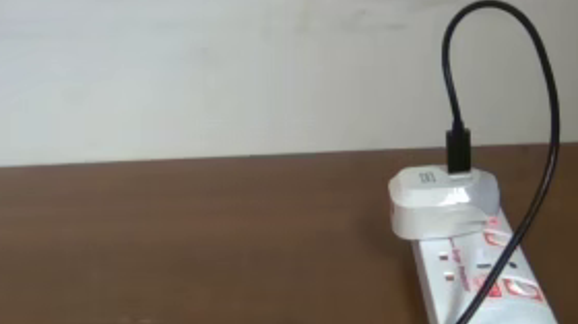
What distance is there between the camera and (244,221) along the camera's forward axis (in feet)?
1.706

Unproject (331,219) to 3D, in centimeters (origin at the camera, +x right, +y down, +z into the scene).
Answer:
(3.3, 4.5, 51.0)

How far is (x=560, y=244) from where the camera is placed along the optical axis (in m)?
0.458

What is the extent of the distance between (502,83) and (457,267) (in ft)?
0.864

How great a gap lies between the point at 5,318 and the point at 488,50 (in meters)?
0.438

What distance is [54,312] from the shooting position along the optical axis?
42.7 cm

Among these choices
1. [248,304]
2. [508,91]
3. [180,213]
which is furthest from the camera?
[508,91]

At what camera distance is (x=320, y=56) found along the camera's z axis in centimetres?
59.8

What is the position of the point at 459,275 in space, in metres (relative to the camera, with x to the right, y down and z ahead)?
(0.100, 0.066, 0.384)

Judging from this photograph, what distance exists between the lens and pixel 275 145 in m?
0.634

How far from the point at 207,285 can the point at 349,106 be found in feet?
0.799

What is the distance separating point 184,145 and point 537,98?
1.072ft

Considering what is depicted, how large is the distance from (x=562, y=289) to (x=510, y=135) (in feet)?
0.780

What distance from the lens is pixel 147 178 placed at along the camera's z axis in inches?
23.85

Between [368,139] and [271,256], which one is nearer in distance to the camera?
[271,256]

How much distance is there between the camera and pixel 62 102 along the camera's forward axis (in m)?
0.624

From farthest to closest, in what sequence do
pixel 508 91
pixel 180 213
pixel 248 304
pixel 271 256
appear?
pixel 508 91, pixel 180 213, pixel 271 256, pixel 248 304

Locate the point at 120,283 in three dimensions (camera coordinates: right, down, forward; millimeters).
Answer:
(-113, 83, 452)

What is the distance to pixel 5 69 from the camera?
24.14 inches

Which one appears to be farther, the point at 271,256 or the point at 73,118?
the point at 73,118

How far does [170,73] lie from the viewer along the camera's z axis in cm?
60.8

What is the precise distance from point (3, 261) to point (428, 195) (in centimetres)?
30.8
